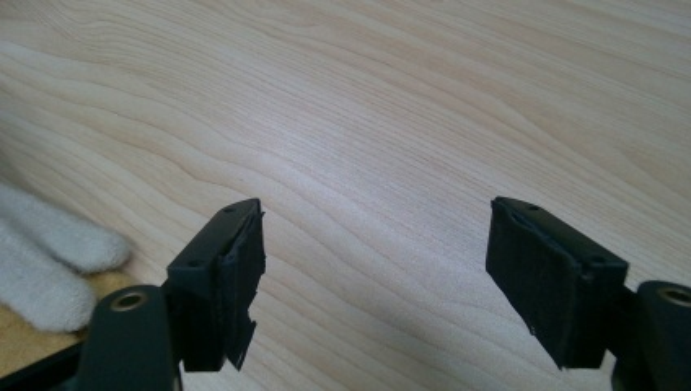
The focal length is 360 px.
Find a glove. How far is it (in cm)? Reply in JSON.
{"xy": [56, 248], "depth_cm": 15.7}
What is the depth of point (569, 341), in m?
0.069
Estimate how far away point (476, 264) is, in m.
0.155
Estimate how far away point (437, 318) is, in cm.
14.5
